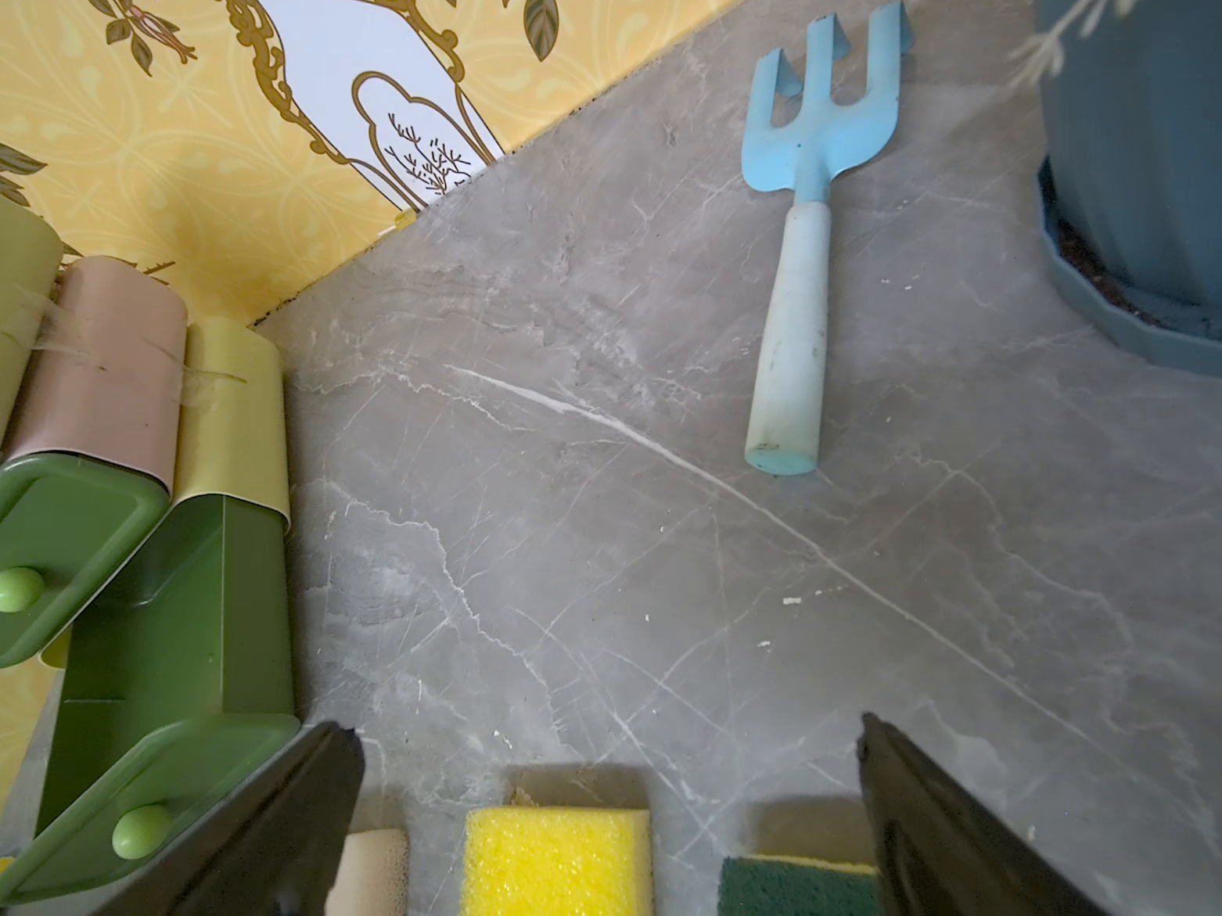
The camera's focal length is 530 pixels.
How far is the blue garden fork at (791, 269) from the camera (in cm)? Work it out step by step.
True size ≈ 19.4 cm
Endpoints: (754, 466), (839, 26)
Size in the image = √((839 − 754)² + (466 − 26)²) = 448 px
Distance = focal length × true size / size in the image = 530 × 19.4 / 448 = 23.0 cm
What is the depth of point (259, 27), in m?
0.379
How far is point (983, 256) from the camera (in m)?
0.199
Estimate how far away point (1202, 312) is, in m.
0.151
